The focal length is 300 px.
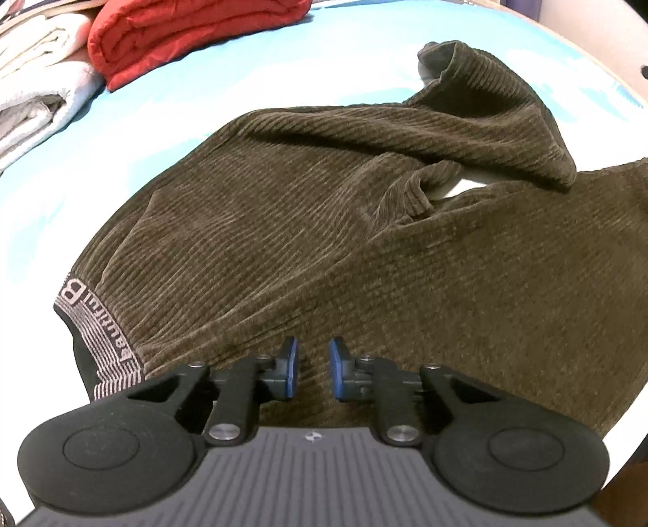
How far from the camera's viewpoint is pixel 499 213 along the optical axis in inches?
8.40

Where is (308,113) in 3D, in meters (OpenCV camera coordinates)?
(-0.015, -0.156, 0.288)

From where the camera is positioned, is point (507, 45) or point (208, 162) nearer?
point (208, 162)

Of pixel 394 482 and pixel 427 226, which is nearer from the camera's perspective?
pixel 394 482

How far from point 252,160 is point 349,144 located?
3.69 inches

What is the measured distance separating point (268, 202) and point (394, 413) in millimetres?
205

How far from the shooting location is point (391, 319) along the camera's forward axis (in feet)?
0.586

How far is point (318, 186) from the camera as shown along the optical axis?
247mm

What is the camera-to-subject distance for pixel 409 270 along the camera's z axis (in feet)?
0.625

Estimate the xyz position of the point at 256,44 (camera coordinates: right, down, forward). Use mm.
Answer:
(-145, -480, 525)

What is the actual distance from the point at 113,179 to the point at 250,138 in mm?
199

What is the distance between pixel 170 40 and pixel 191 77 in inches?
8.52

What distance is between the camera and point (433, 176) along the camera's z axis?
228mm

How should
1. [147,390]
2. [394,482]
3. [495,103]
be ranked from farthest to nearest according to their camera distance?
[495,103] → [147,390] → [394,482]

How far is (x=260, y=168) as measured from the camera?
0.266m

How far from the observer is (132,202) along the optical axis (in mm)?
248

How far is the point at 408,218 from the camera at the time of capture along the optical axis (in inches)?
8.06
